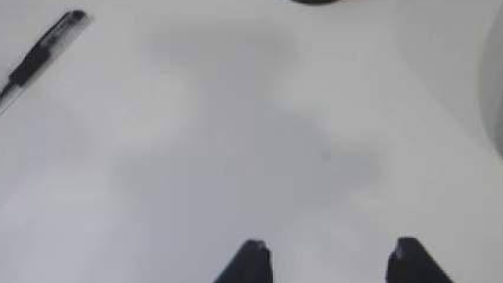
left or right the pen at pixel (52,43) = left
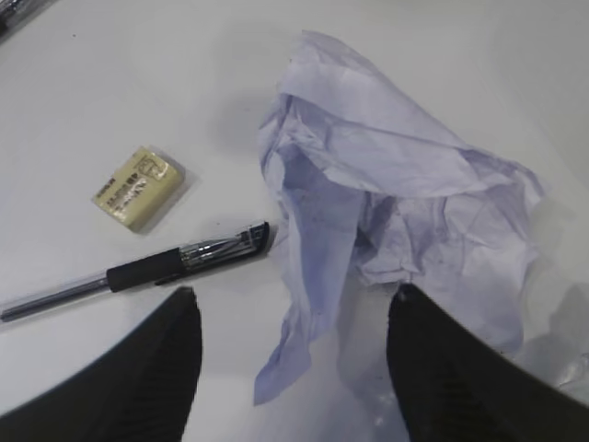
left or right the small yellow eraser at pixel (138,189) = left
